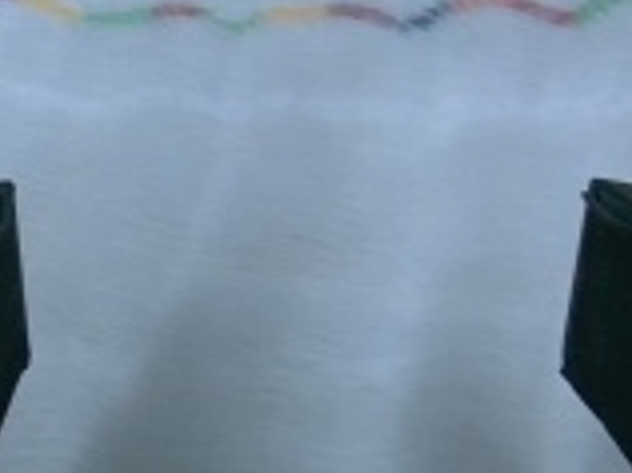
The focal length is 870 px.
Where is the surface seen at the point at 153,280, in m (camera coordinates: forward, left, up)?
(0.148, 0.028, -0.008)

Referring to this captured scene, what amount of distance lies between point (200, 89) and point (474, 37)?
0.055m

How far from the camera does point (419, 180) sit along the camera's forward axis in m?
0.159

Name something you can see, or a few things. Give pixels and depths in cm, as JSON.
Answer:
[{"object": "cloth", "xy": [296, 85], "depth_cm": 16.7}]

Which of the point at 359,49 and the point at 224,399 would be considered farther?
the point at 359,49

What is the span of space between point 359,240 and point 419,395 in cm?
2.9

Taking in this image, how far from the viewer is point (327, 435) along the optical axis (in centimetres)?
13.7

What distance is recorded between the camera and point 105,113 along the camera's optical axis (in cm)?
16.3

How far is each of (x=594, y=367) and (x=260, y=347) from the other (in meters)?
0.061

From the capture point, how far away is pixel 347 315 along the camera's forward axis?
14.7cm

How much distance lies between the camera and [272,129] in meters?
0.163

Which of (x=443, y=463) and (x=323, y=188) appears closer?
(x=443, y=463)

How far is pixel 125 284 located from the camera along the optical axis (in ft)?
0.484

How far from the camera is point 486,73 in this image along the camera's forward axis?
0.557ft

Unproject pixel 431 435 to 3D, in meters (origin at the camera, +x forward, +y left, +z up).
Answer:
(0.138, -0.018, -0.032)

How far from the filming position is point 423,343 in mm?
145

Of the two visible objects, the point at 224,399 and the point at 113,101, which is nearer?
the point at 224,399

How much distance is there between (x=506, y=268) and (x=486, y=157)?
0.88 inches
